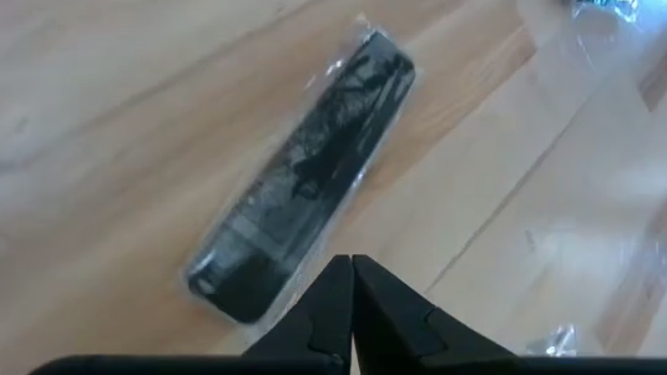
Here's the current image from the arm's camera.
I want the one farther from the camera, the spot at pixel (661,96) or the spot at pixel (277,274). Answer: spot at pixel (661,96)
Compared with the spot at pixel (307,203), is the spot at pixel (132,153) farther from the camera? True or false? Answer: false
How far is the spot at pixel (312,193) from me, looking through this camera in m? Roughly is fine. Number only. Answer: 0.15
Let me know the depth of the spot at pixel (231,150). I need it in m. Roughly is fine. Number only. Answer: 0.14
The spot at pixel (132,153) and the spot at pixel (231,150): distance in m? Roughly is fine. Number only. Answer: 0.03
I'd like the distance from the camera to the spot at pixel (267,85). I need it in m. Roughly is fine. Number only. Answer: 0.15
How far apart, point to point, are the spot at pixel (267,85) and the spot at pixel (661,96) in m? Roughly is fine. Number only. Answer: 0.29
